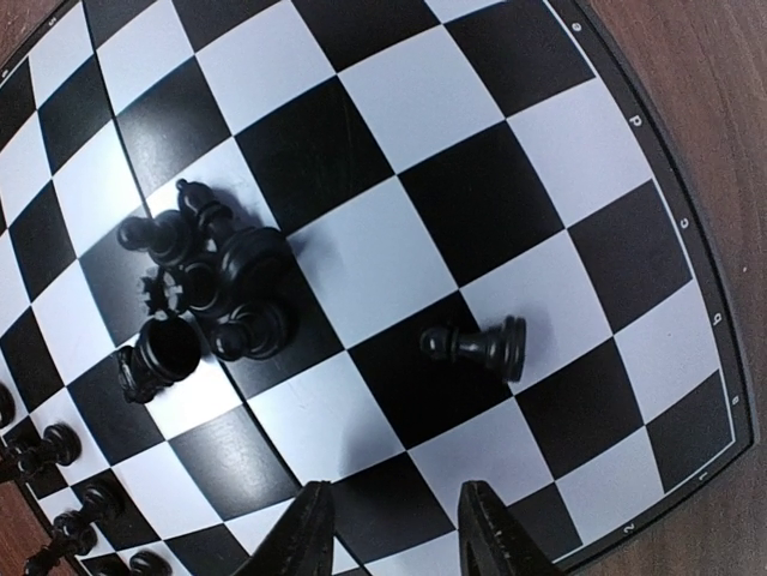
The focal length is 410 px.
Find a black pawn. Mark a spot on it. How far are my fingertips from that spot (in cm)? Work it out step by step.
Where the fingertips would meet: pixel (396, 503), depth: about 9.2 cm
Black pawn: pixel (496, 348), depth: about 8.8 cm
Forward = object depth - fingertip depth = 8.8 - 9.2 = -0.4 cm
Right of the fingertips: about 2.2 cm
Down from the fingertips: about -4.0 cm
Total distance = sqrt(forward^2 + right^2 + down^2) = sqrt((-0.4)^2 + 2.2^2 + (-4.0)^2) = 4.6 cm
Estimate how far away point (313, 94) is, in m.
0.096
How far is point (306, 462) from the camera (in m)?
0.103
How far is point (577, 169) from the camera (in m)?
0.094
